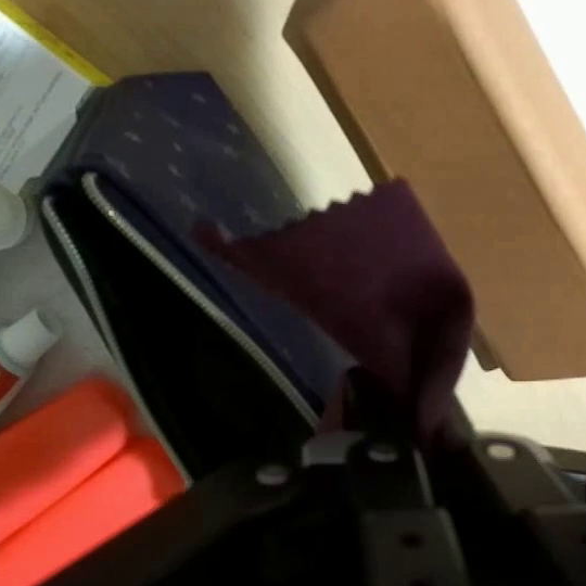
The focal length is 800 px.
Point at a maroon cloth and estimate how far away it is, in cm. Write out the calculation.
Position in the image: (358, 264)
Edges: (323, 329), (424, 217)
Apparent size = √((424 − 323)² + (329 − 217)²) = 151 px
True size ≈ 2.9 cm
Depth = focal length × true size / apparent size = 800 × 2.9 / 151 = 15.4 cm
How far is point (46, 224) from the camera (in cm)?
20.2
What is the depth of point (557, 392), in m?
0.34
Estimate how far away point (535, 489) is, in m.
0.12
